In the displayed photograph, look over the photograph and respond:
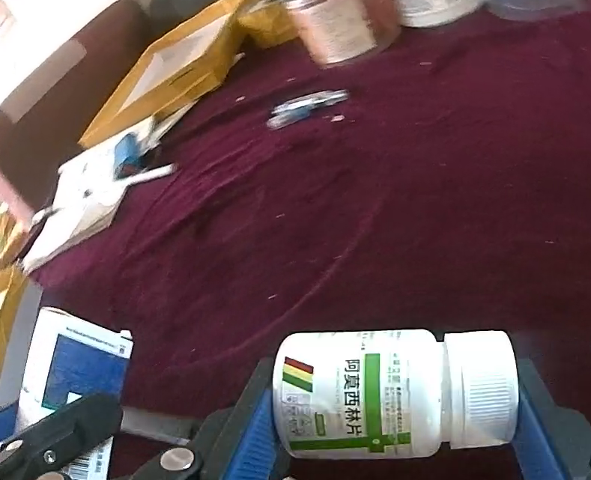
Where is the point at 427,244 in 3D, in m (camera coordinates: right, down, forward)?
(0.060, 0.002, 0.204)

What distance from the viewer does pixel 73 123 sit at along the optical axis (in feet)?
4.854

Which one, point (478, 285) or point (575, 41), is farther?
point (575, 41)

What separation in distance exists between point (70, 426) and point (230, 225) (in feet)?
0.592

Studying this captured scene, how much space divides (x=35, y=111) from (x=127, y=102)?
3.106 ft

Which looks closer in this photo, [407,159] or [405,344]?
[405,344]

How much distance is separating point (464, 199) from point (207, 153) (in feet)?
0.849

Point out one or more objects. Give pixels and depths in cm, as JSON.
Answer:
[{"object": "green-striped label", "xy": [392, 393], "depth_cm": 9.9}]

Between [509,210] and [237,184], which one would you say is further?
[237,184]

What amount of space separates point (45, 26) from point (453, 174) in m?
2.526

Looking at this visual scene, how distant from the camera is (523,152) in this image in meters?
0.207

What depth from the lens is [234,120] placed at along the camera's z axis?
421 millimetres

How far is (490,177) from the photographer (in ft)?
0.685

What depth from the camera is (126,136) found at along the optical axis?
1.659 ft

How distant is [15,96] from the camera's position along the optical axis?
1.305 meters

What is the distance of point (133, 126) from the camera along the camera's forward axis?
21.58 inches

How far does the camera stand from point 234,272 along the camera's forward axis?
270mm

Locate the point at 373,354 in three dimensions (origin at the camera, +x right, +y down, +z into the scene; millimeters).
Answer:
(18, 27, 105)
